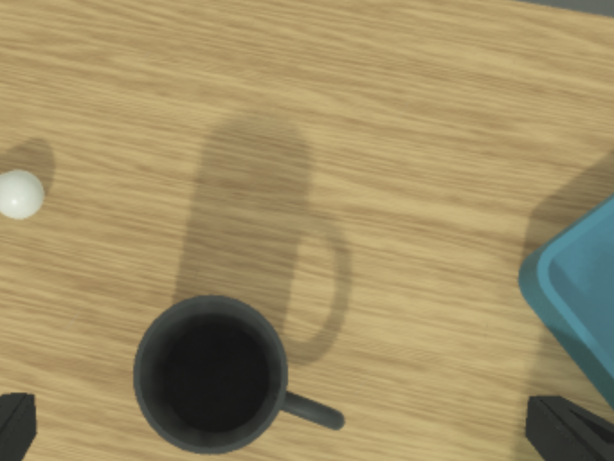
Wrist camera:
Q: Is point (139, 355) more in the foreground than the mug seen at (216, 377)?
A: Yep.
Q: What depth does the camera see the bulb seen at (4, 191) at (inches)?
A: 15.2
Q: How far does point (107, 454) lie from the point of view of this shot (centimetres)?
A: 38.7
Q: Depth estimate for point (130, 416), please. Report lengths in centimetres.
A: 39.4
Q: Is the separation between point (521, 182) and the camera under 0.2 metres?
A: Nope.
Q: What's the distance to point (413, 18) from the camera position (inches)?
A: 18.9
